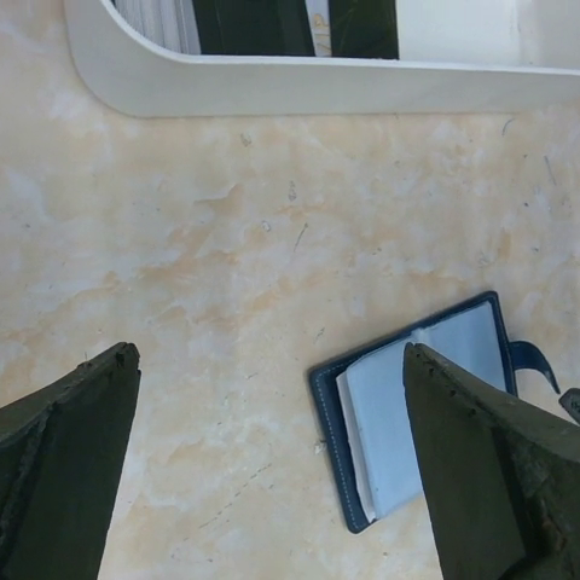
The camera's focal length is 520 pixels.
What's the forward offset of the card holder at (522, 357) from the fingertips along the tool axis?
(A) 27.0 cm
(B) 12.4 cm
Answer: B
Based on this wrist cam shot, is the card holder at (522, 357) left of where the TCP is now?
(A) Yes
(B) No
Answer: B
